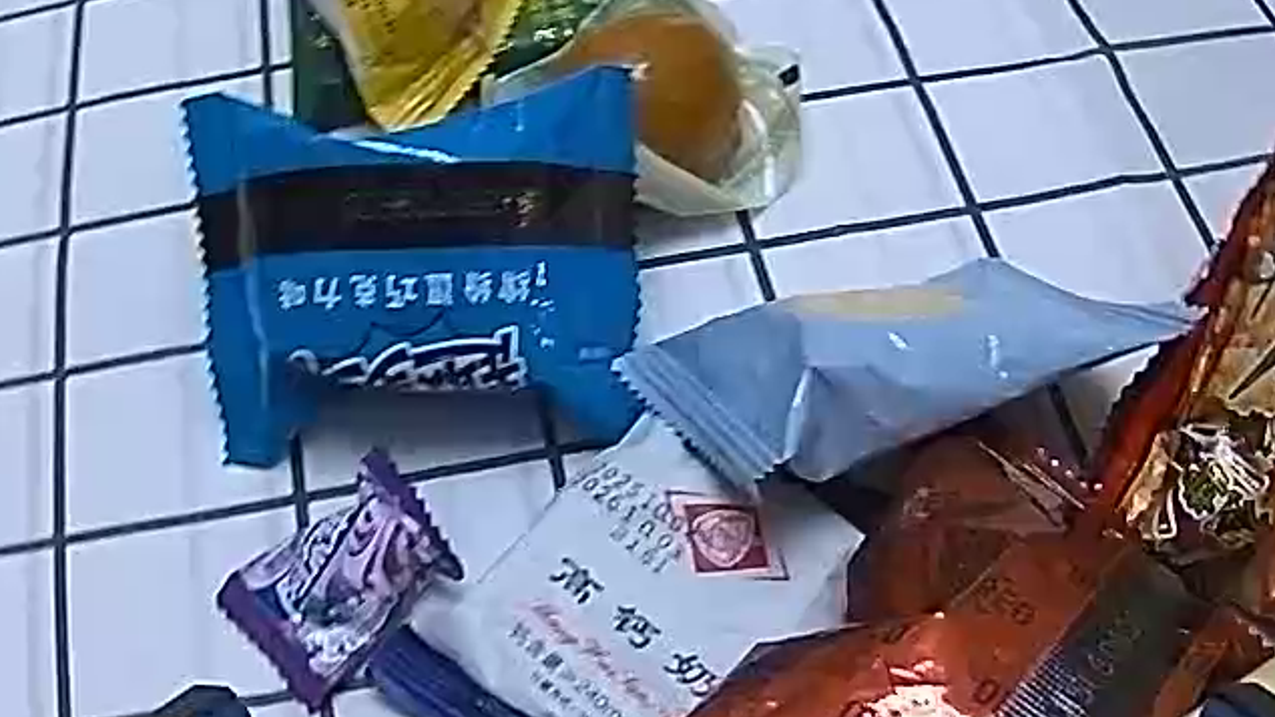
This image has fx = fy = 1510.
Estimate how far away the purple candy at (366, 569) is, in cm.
26.4
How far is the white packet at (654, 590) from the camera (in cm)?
24.1
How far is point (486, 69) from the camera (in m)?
0.318
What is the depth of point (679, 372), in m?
0.260
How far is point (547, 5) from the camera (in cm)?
32.3
